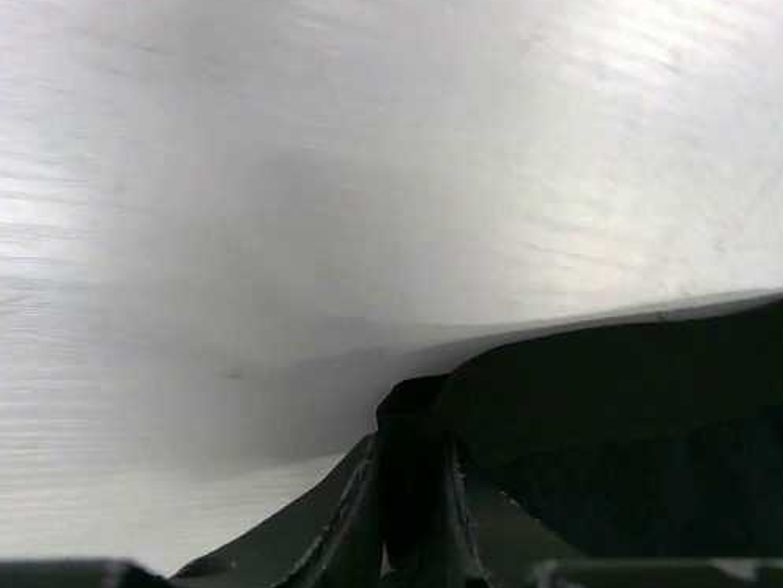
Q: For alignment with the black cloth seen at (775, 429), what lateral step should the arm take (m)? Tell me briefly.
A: 0.122 m to the right or so.
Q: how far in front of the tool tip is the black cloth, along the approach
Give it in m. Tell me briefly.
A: Estimated 0.041 m.
